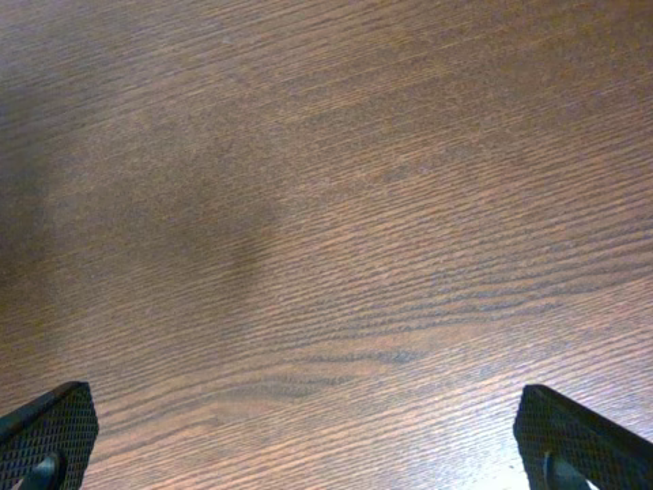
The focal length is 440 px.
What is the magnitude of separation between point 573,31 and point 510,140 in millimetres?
75

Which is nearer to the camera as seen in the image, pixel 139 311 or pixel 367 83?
pixel 139 311

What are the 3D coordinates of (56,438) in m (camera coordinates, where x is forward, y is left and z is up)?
(0.078, 0.050, -0.036)

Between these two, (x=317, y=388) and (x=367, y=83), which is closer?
(x=317, y=388)

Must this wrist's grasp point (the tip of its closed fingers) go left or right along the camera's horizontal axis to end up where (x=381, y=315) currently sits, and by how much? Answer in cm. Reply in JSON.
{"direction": "right", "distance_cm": 3.2}

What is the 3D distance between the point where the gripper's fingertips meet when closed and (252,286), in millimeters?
128

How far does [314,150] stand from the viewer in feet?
0.76

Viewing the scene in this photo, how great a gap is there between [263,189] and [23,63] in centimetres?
16.0

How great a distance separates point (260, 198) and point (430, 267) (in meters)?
0.09

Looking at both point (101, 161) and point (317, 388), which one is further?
point (101, 161)

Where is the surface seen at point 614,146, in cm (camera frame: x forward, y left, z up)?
(23.6, -14.9, 5.1)

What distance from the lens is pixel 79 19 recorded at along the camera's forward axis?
0.808 feet

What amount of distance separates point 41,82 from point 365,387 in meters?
0.24

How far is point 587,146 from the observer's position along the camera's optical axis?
9.26 inches

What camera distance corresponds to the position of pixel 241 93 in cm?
23.9

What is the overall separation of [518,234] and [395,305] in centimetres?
7.2

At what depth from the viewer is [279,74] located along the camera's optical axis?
24.1 centimetres

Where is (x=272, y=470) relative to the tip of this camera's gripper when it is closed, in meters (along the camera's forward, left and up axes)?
(0.107, 0.019, -0.069)

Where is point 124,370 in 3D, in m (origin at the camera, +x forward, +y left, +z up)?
(0.209, 0.098, -0.061)

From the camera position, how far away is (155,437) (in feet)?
0.67

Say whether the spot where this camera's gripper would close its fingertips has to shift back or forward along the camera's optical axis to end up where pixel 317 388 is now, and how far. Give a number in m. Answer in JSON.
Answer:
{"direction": "forward", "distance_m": 0.115}

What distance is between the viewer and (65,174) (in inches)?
8.97

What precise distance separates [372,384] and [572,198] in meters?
0.14

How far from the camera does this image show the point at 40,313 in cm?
21.3

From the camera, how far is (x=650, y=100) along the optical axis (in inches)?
9.48
